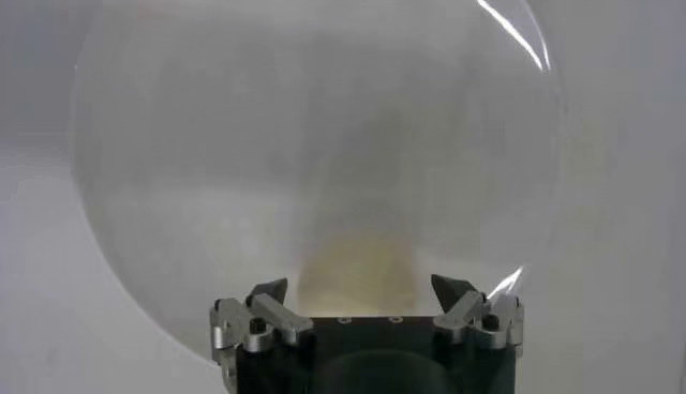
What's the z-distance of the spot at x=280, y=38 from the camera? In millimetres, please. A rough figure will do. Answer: 225 mm.
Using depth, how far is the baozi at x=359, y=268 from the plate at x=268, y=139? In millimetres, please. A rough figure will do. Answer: 108 mm.
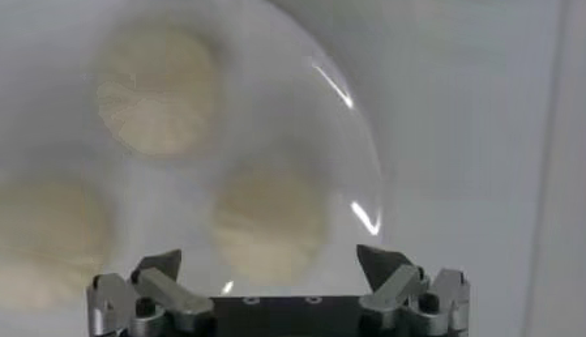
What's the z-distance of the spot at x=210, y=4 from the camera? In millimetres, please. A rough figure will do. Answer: 268 mm.
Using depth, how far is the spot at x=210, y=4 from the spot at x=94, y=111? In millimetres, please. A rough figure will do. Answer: 100 mm.
